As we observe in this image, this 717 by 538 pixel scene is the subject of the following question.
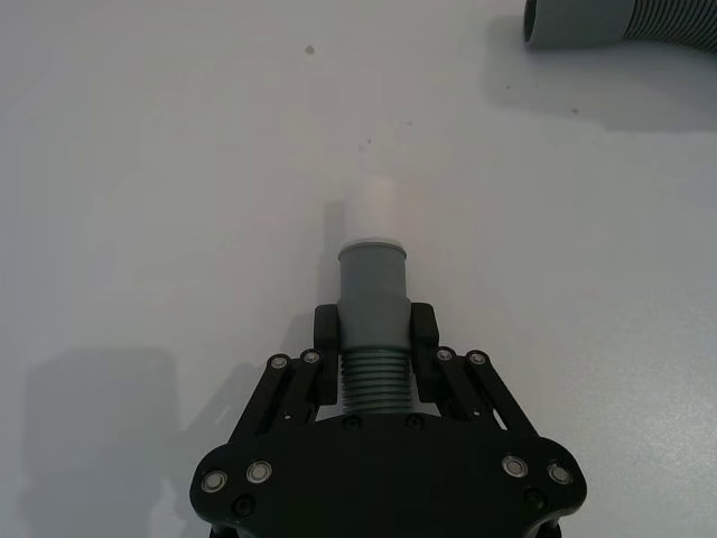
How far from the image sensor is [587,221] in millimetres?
215

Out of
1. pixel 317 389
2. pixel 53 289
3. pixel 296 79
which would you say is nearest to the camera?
pixel 317 389

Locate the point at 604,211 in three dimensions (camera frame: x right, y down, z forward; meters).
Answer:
(0.122, -0.030, 0.216)

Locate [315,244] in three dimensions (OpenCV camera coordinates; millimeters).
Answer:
(-20, -12, 206)

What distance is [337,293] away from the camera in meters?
0.20

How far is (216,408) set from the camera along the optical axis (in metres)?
0.18

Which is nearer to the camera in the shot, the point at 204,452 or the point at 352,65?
the point at 204,452

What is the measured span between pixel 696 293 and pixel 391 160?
15.6 centimetres

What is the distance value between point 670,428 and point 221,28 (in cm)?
29.8

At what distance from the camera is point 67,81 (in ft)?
0.75

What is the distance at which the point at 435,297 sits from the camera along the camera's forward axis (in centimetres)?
19.9

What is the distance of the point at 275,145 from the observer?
0.22 meters

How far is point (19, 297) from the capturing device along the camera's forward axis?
0.19 meters

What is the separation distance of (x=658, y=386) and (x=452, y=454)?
133mm

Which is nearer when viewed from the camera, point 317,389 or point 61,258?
point 317,389

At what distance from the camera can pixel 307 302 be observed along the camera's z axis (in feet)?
0.64

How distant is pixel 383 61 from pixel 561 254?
0.467ft

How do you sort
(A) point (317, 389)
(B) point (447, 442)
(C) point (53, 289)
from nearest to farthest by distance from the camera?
(B) point (447, 442), (A) point (317, 389), (C) point (53, 289)

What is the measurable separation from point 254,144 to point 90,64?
10.4 cm

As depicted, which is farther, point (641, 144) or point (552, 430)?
point (641, 144)

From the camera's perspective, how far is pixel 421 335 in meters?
0.16

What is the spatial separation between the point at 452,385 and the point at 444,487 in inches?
1.76

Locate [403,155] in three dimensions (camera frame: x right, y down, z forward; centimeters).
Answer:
(2.4, -5.9, 22.5)
